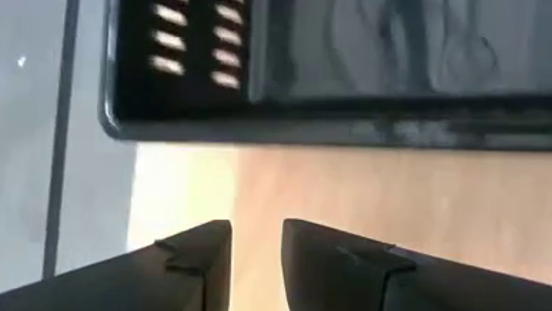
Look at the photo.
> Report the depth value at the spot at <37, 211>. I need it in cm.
151.8 cm, roughly.
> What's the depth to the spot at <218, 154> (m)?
It's 0.166 m away.
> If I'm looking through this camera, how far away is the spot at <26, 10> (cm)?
Roughly 159.1 cm from the viewpoint.
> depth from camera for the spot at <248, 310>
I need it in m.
It's 0.159 m away.
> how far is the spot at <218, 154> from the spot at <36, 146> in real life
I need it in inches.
It's about 63.0 in.
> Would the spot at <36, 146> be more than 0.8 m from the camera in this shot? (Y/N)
Y
